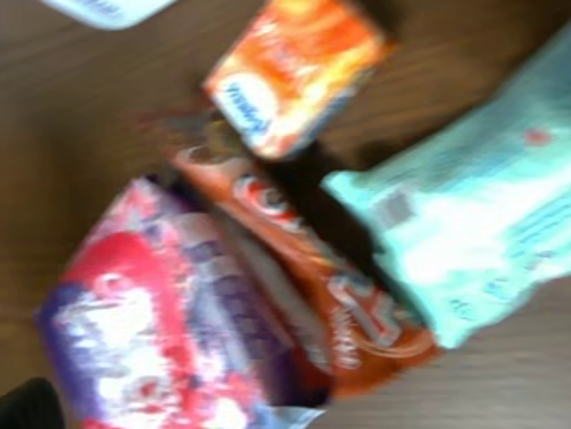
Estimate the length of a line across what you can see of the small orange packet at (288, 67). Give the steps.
Actual span ~ 7.3 cm
Edge pixels: (236, 128), (348, 0)
Span in the image = sqrt((348 - 236)**2 + (128 - 0)**2) = 170 px
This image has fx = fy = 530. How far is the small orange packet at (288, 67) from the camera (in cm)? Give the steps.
Distance = focal length * actual span / span in the image = 530 * 7.3 / 170 = 22.8 cm
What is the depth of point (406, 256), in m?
0.196
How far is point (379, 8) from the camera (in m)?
0.231
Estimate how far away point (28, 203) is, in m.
0.372
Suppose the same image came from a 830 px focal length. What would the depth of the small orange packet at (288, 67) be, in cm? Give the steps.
Distance = focal length * actual span / span in the image = 830 * 7.3 / 170 = 35.6 cm
